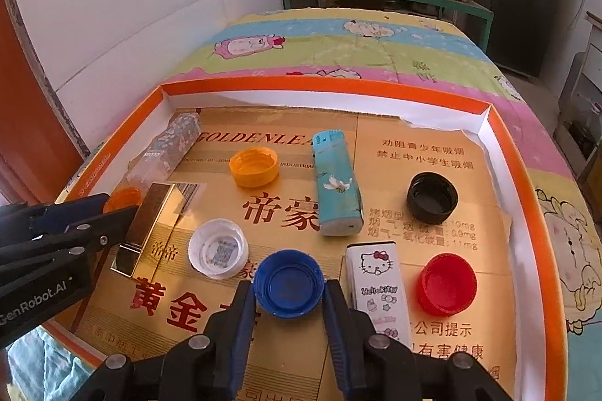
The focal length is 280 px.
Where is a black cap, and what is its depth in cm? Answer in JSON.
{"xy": [431, 194], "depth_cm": 14.9}
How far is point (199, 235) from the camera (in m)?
0.142
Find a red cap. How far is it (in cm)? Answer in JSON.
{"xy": [446, 283], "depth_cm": 12.0}
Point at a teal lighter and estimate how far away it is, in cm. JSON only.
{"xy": [340, 198], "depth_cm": 14.3}
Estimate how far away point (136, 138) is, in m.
0.213
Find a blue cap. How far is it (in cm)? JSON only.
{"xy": [289, 279], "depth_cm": 12.4}
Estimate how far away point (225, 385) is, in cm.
6.5
